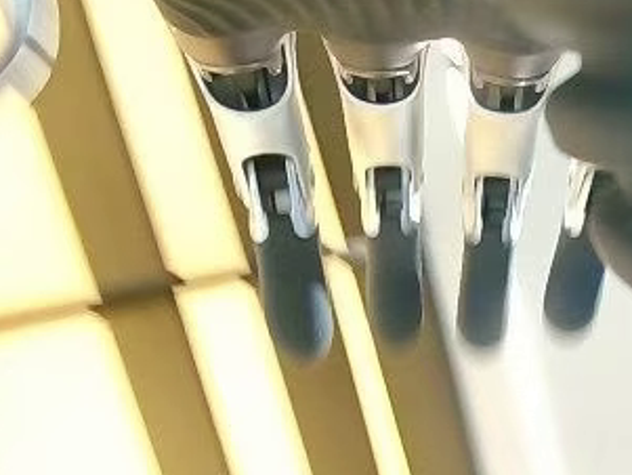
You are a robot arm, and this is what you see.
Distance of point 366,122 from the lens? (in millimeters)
The depth is 154 mm.

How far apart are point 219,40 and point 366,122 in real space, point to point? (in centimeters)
It's about 5.7 cm.

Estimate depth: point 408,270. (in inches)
Close to 6.9 in.

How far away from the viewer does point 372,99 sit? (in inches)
Looks like 5.9 in.

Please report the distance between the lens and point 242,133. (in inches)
It's roughly 5.6 in from the lens.

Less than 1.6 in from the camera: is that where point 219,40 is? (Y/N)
N

